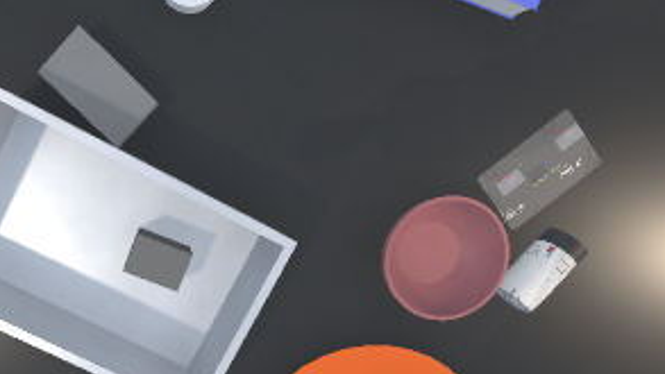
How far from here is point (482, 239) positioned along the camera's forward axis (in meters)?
0.473

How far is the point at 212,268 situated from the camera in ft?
1.375

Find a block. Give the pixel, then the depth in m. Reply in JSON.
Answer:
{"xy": [157, 259], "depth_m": 0.368}

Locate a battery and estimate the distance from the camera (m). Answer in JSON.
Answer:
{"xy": [541, 268], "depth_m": 0.472}

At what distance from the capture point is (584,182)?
0.514m

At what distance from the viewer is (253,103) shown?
1.399 feet

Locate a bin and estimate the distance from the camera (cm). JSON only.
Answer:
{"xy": [66, 241], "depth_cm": 38.2}

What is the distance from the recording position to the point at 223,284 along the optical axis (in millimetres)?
423

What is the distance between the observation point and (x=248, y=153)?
427 millimetres

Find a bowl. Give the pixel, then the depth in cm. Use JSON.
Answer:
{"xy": [445, 257], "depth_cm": 47.8}
